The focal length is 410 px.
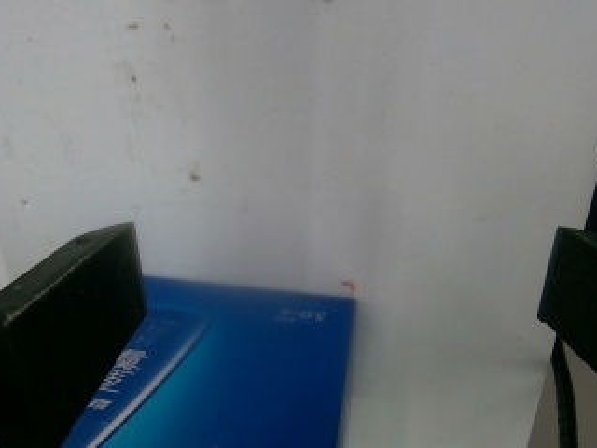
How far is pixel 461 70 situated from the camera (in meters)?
0.231

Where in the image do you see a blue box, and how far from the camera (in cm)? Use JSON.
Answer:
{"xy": [224, 374], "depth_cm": 22.9}

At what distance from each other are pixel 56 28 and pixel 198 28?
0.102m

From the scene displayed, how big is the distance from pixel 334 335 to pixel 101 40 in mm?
248

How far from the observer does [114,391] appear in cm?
21.3

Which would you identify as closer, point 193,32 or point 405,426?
point 193,32

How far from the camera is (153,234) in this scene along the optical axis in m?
0.313

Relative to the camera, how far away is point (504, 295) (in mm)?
276

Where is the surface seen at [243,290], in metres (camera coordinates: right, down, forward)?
(-0.042, 0.051, 0.310)

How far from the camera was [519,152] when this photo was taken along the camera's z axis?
0.242m

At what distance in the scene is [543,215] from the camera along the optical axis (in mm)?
252

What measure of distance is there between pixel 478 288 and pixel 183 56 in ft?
0.821

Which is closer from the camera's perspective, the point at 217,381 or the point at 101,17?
the point at 217,381

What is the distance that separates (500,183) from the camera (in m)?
0.250

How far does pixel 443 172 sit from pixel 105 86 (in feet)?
0.768

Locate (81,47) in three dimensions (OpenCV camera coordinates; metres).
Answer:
(-0.146, -0.119, 0.272)

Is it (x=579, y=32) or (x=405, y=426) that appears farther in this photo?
(x=405, y=426)

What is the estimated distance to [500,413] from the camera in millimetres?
312
